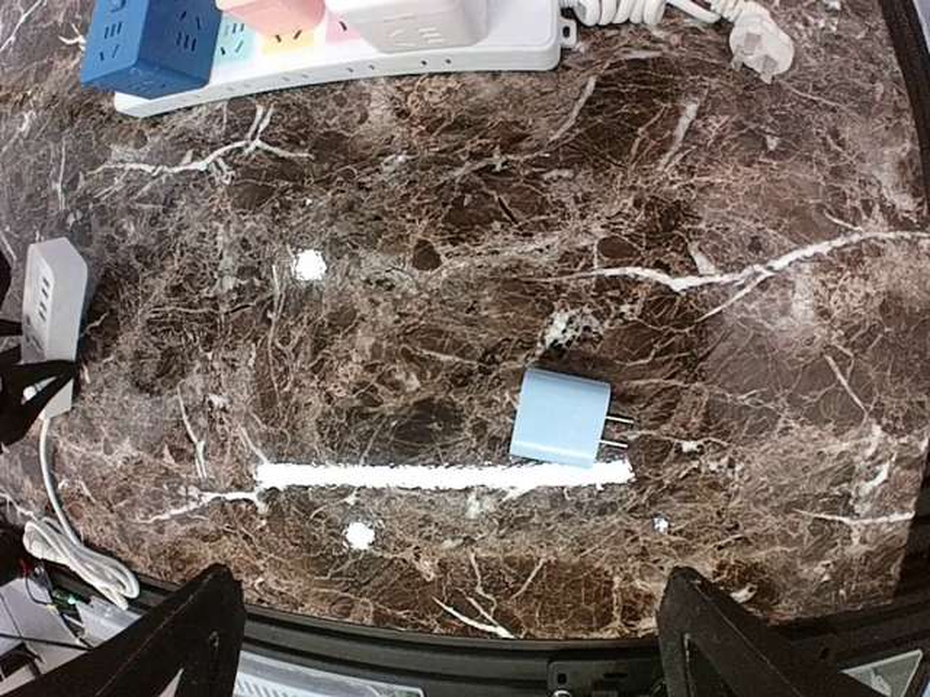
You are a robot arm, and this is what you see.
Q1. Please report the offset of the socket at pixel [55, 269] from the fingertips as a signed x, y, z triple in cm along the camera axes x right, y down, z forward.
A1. -27.6, -10.8, 17.5

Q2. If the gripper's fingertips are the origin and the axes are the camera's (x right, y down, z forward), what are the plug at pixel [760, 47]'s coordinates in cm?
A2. 14.9, -19.8, 8.4

